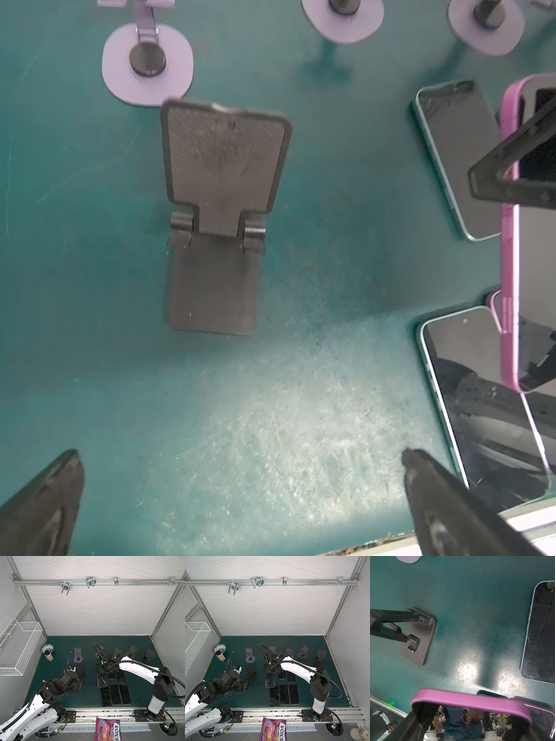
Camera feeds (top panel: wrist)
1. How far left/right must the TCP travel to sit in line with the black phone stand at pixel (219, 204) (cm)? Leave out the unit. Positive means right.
-1.2
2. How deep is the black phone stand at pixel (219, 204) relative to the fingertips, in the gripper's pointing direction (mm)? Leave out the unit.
155
